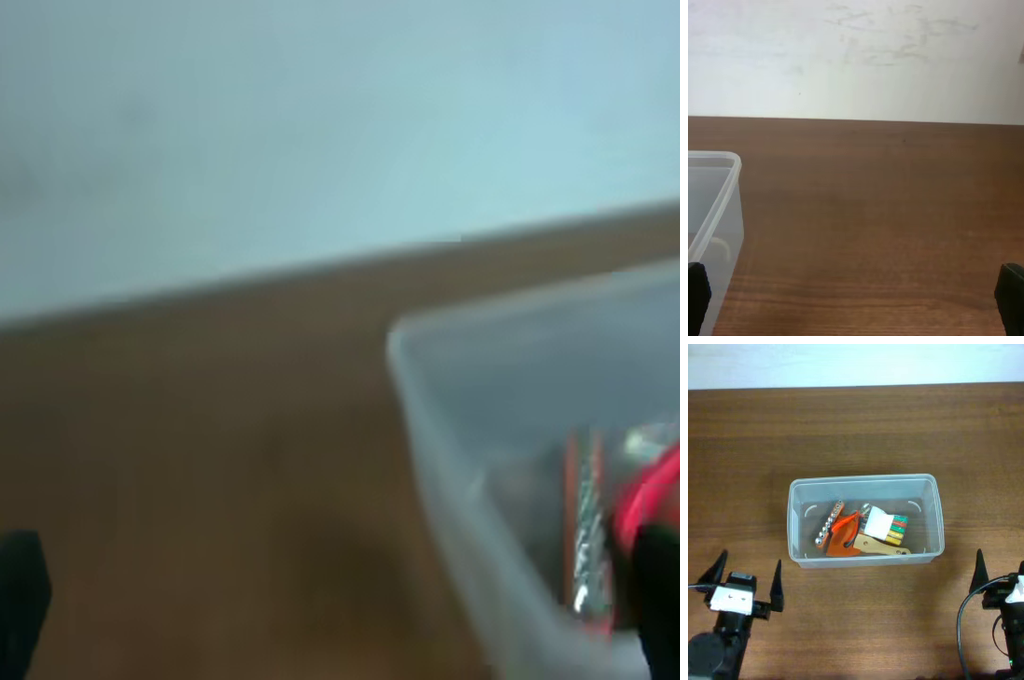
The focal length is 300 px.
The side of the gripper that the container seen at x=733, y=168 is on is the left.
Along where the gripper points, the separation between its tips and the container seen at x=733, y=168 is 6.9 inches.
